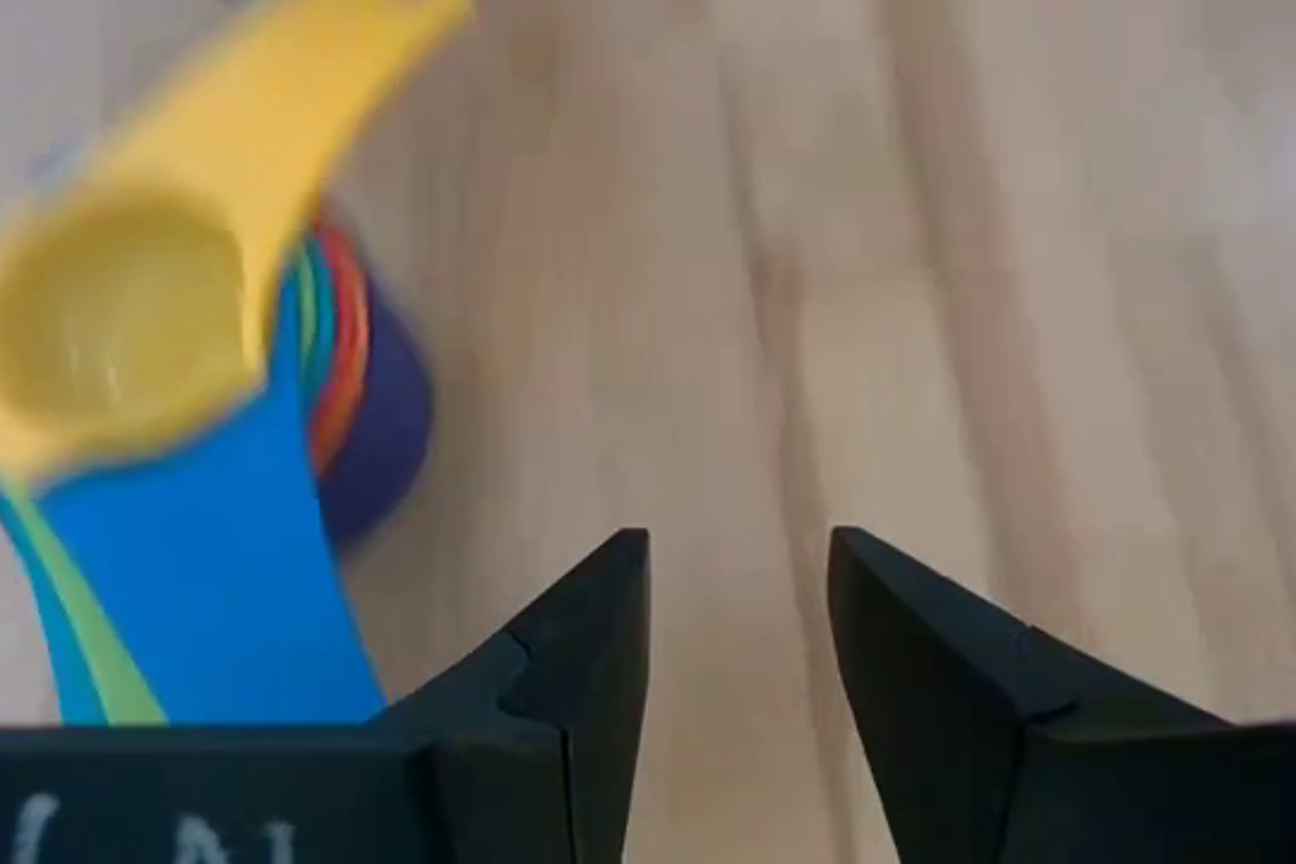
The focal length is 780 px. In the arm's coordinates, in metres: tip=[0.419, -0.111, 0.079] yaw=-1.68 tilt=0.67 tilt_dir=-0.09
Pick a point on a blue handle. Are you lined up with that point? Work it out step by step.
Blue handle: pixel (212, 589)
Where the gripper would land, going straight down: (722, 626)
Error right in the image ≈ -0.087 m
Error up in the image ≈ 0.002 m
Image right, in the arm's axes = (cos(yaw), sin(yaw)) = (cos(-1.68), sin(-1.68)) = (-0.109, -0.994)
Image up, in the arm's axes = (-sin(yaw), cos(yaw)) = (0.994, -0.109)
Move = error right * image right + error up * image up = -0.087 * (-0.109, -0.994) + 0.002 * (0.994, -0.109) = (0.011, 0.086) m
Target = tip + move = (0.419, -0.111) + (0.011, 0.086) = (0.430, -0.025) m
Distance to move = sqrt(0.011^2 + 0.086^2) = 0.087 m
Lined up (within 0.02 m)? 0.087 >= 0.02, so no
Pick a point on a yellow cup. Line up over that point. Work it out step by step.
Yellow cup: pixel (111, 337)
Where the gripper would land, going straight down: (722, 626)
Error right in the image ≈ -0.116 m
Error up in the image ≈ 0.049 m
Image right, in the arm's axes = (cos(yaw), sin(yaw)) = (cos(-1.68), sin(-1.68)) = (-0.109, -0.994)
Image up, in the arm's axes = (-sin(yaw), cos(yaw)) = (0.994, -0.109)
Move = error right * image right + error up * image up = -0.116 * (-0.109, -0.994) + 0.049 * (0.994, -0.109) = (0.061, 0.110) m
Target = tip + move = (0.419, -0.111) + (0.061, 0.110) = (0.480, -0.001) m
Distance to move = sqrt(0.061^2 + 0.110^2) = 0.126 m
Lined up to begin with (within 0.02 m)? 0.126 >= 0.02, so no
